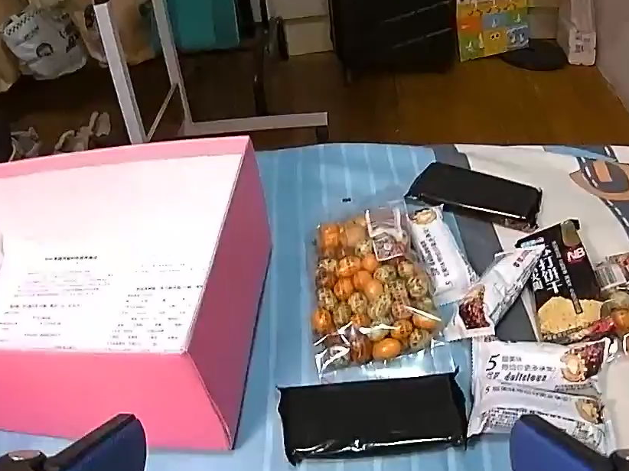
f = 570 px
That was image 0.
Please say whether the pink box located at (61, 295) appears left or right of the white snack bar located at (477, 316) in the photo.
left
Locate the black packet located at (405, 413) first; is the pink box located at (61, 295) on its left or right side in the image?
left
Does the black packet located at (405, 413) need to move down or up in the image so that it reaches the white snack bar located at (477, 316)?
up
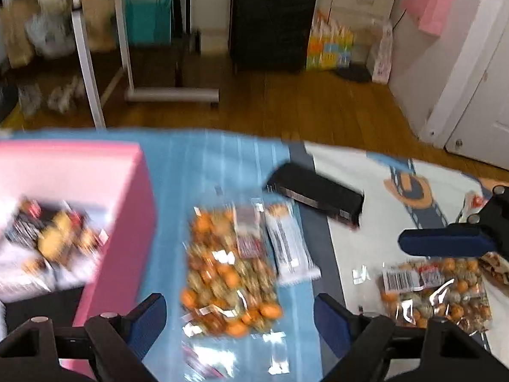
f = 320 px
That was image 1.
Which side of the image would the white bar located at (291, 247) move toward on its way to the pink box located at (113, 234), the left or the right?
left
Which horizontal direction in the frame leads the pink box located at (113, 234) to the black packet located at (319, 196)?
right
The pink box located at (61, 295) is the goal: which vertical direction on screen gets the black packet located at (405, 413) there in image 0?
up
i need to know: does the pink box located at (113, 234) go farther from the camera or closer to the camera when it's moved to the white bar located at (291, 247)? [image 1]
farther
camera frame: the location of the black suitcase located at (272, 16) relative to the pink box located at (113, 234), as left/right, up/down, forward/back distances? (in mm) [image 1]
238 mm right, then 887 mm up, then 926 mm forward
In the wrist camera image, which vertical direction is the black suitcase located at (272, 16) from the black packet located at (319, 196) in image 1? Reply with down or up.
up
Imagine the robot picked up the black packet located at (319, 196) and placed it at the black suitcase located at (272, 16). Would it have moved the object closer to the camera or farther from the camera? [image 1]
farther
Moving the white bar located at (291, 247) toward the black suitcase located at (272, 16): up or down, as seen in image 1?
up
